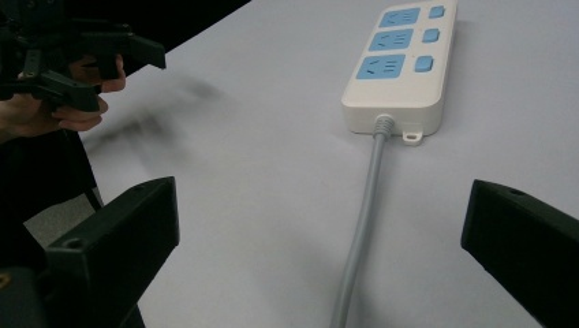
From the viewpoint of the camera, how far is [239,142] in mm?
288

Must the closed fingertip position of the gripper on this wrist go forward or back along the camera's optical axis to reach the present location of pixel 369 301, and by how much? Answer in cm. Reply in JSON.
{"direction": "forward", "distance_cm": 4.3}

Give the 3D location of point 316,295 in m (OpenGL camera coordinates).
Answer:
(0.015, -0.074, -0.167)

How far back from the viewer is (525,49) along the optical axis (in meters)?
0.242

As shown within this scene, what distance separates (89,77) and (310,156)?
0.267 meters

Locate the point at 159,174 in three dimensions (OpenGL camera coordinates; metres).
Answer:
(-0.131, -0.011, -0.298)

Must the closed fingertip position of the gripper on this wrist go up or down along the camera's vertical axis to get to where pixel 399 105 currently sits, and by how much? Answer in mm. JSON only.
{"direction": "up", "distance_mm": 47}

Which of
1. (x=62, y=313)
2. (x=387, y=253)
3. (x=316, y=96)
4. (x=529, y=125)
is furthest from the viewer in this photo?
(x=316, y=96)

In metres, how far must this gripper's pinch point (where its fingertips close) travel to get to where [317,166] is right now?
0.121

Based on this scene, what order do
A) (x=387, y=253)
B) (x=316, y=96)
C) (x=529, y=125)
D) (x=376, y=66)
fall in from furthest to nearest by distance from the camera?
(x=316, y=96) > (x=376, y=66) > (x=529, y=125) > (x=387, y=253)

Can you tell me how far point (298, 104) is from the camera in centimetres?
29.7

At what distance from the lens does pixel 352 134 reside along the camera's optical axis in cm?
24.3

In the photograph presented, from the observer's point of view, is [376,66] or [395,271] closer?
[395,271]

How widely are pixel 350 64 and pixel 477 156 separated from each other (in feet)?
0.550

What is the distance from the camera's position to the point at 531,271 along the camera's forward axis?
0.070 metres

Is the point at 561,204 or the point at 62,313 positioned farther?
the point at 561,204

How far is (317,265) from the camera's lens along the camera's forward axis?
0.585 ft

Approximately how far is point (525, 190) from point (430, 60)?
113 mm

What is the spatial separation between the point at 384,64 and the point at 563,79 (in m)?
0.122

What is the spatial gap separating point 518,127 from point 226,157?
227 millimetres

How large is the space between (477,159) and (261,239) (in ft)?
0.494

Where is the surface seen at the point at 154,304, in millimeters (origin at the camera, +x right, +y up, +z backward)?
(-91, -95, -199)

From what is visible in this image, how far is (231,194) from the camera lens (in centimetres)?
24.4

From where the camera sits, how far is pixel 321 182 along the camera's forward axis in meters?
0.220

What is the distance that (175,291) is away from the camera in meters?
0.200

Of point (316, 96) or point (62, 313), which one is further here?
point (316, 96)

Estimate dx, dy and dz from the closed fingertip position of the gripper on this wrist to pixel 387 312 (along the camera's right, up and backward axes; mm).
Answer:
(41, -69, -37)
